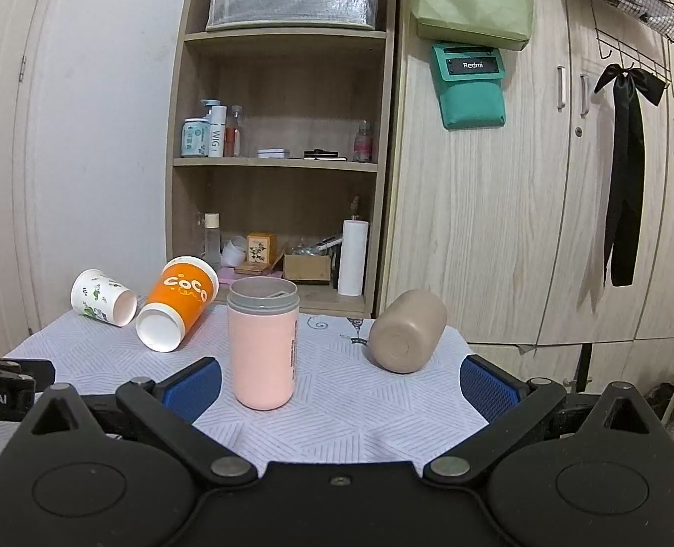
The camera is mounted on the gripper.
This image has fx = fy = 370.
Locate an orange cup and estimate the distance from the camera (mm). (179, 302), 409 millimeters
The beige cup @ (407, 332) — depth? 384 millimeters
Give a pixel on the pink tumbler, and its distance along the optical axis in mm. (263, 342), 295 millimeters
